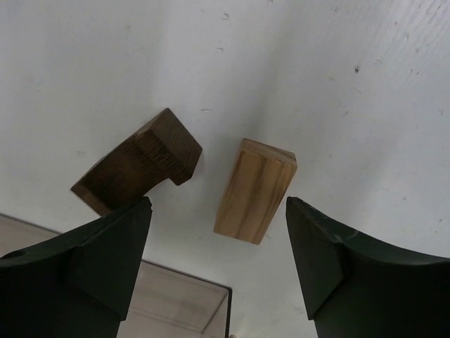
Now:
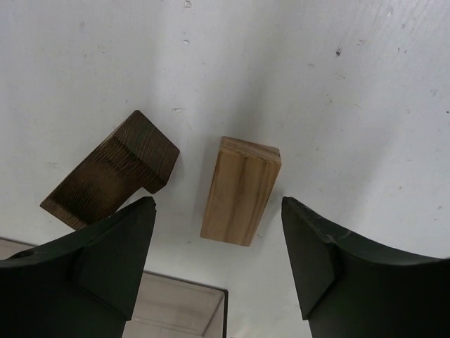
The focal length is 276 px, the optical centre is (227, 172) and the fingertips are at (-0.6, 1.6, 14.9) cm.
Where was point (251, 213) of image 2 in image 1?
[264, 211]
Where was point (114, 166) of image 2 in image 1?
[141, 158]
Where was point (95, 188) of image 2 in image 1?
[122, 177]
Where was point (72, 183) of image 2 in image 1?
[100, 171]
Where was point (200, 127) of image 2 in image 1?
[223, 128]
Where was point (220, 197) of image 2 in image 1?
[237, 195]
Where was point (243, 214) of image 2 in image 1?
[257, 212]
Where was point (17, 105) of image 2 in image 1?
[57, 96]
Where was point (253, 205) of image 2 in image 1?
[267, 205]
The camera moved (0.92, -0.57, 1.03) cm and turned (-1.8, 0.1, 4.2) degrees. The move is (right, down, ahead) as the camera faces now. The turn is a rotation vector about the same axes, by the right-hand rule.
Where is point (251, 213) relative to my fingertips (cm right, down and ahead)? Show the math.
In image 1: (264, 211)
Lens distortion: small
Corrected for the turn = (264, 211) rotated by (1.8, -0.1, -4.2) degrees = (266, 199)
Disparity in x = 266 - 251 = 15 px
Pixels from centre = 266 - 227 = 39 px
Depth = (focal length * move right - pixels from centre * move ahead) / disparity = (276 * 0.92 - 39 * 1.03) / 15 = (253.92 - 40.17) / 15 = 213.75 / 15 = 14.2 cm
Right of the camera = (x - centre x) * depth / focal length = (251 - 227) * 14.2 / 276 = 1.2 cm
Down from the camera = (y - centre y) * depth / focal length = (213 - 172) * 14.2 / 276 = 2.1 cm
Offset = (right, down, depth) - fingertips = (1.2, 2.1, 14.2) - (-0.6, 1.6, 14.9) = (1.8, 0.5, -0.7) cm
Between the fingers? yes
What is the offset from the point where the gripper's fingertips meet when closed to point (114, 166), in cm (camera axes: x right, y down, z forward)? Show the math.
In image 1: (141, 158)
Lens distortion: small
Corrected for the turn = (141, 158) rotated by (1.8, -0.1, -4.2) degrees = (139, 156)
Disparity in x = 139 - 114 = 25 px
Pixels from centre = 139 - 227 = -88 px
Depth = (focal length * move right - pixels from centre * move ahead) / disparity = (276 * 0.92 - (-88) * 1.03) / 25 = (253.92 - (-90.64)) / 25 = 344.56 / 25 = 13.8 cm
Right of the camera = (x - centre x) * depth / focal length = (114 - 227) * 13.8 / 276 = -5.7 cm
Down from the camera = (y - centre y) * depth / focal length = (166 - 172) * 13.8 / 276 = -0.3 cm
Offset = (right, down, depth) - fingertips = (-5.7, -0.3, 13.8) - (-0.6, 1.6, 14.9) = (-5.1, -1.9, -1.1) cm
Between the fingers? no
